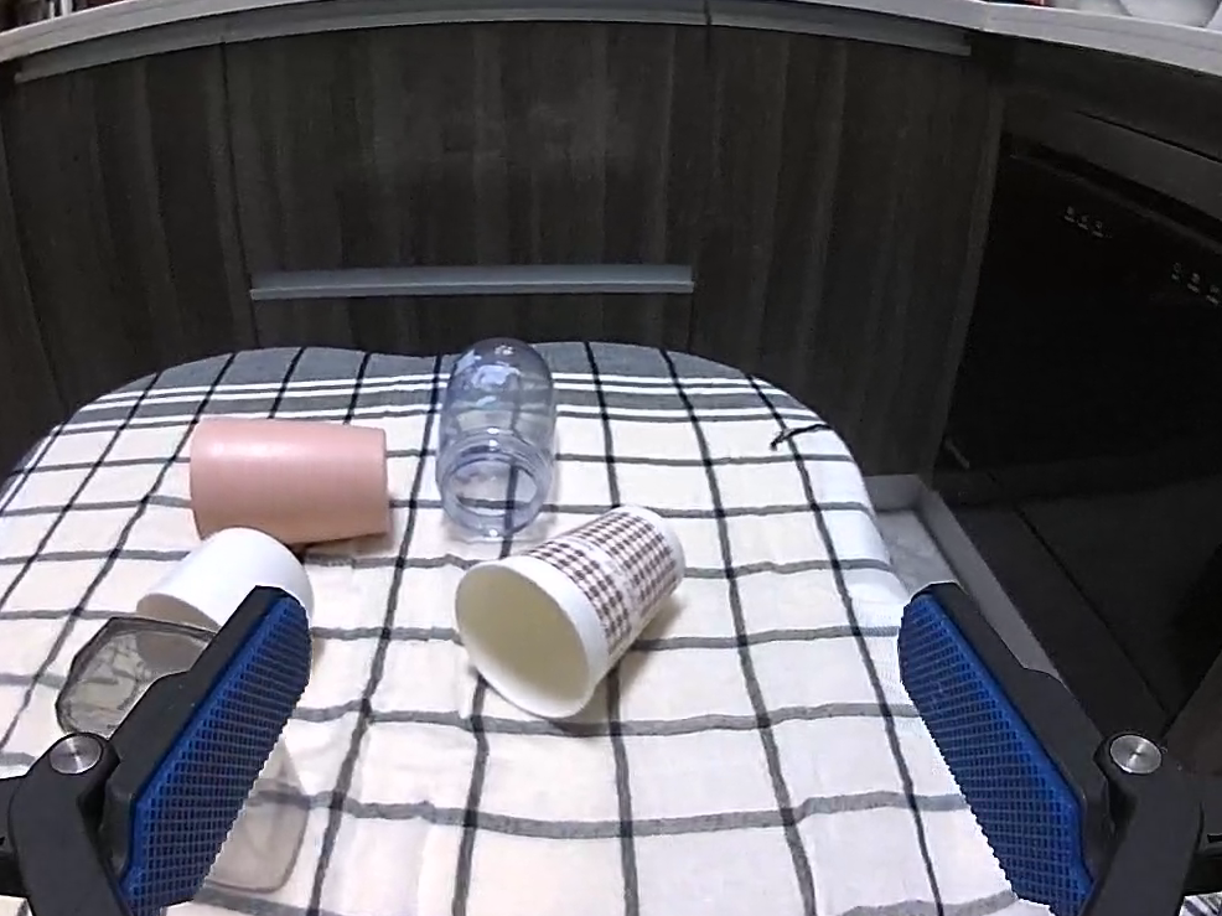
Input: Sliding the paper cup at [547, 616] straight sideways in the image until it meets the pink cup at [306, 482], which direction would it travel: left or right?
Output: left
Input: After img = np.fliplr(img), which side of the pink cup at [306, 482] is the paper cup at [547, 616] on, right or left?
Output: left
